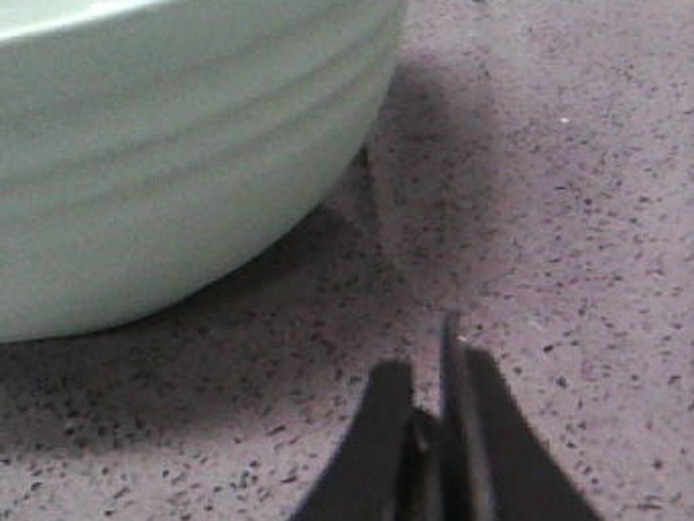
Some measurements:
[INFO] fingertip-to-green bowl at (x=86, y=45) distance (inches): 3.3
